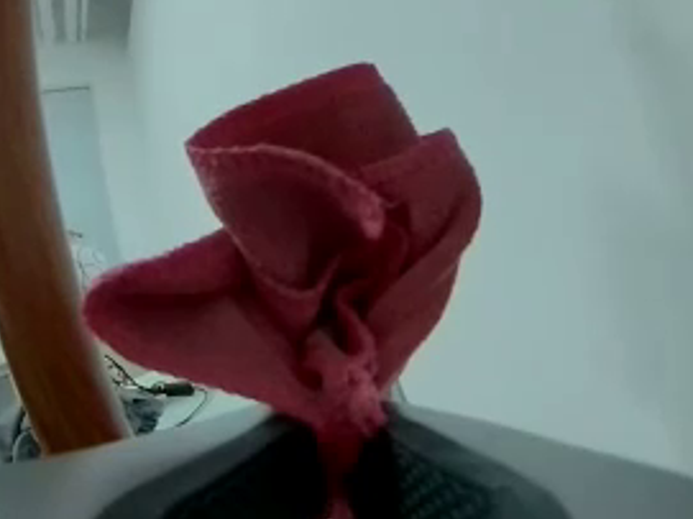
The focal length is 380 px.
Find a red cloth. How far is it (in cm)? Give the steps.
Pixel: (300, 310)
Edge pixels: (239, 392), (454, 139)
Span in pixels = √((454 − 239)² + (392 − 139)²) = 332 px
True span ≈ 9.0 cm
Depth = focal length × true span ÷ span in pixels = 380 × 9.0 ÷ 332 = 10.3 cm
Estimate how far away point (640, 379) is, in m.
0.28
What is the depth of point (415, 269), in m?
0.10
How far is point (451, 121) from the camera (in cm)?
40.8
